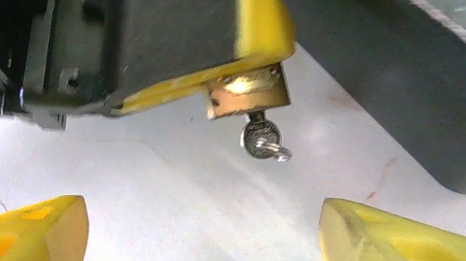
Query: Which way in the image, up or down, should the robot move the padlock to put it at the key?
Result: down
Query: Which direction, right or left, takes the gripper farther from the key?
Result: left
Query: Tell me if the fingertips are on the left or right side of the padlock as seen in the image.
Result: left
